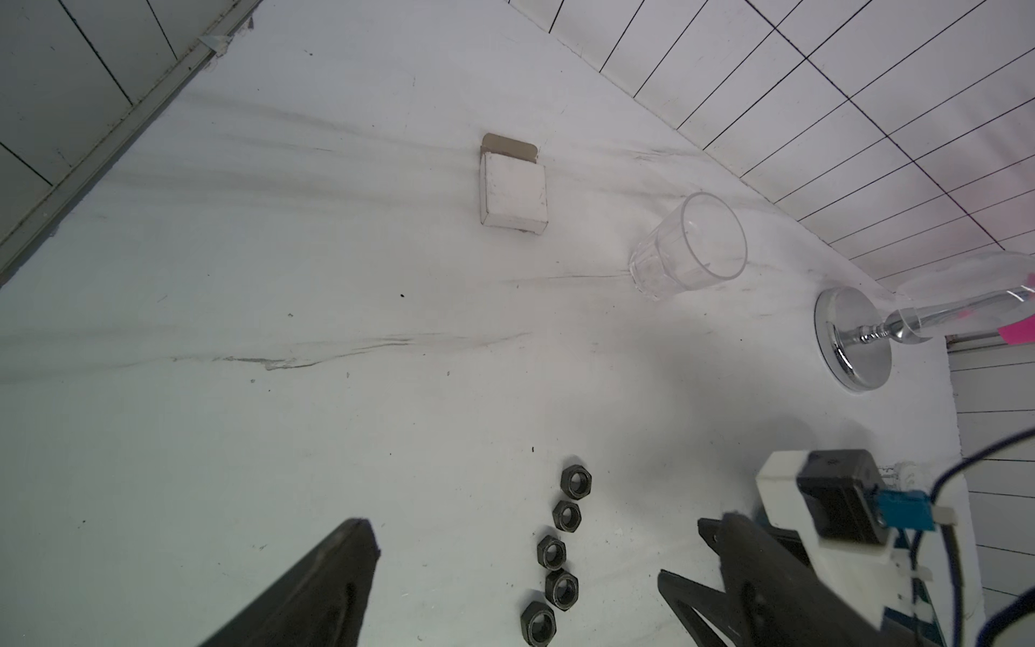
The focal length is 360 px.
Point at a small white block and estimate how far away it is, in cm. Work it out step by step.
Pixel: (512, 178)
Endpoints: (514, 158), (514, 228)
Size in the image = 228 - 158 = 70 px
Physical size ≈ 6.5 cm
Depth = focal length × physical size / size in the image = 360 × 6.5 / 70 = 33.4 cm
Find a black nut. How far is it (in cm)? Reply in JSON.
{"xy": [537, 618], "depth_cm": 28.0}
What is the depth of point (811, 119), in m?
0.46
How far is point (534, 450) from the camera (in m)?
0.31
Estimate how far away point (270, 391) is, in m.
0.24
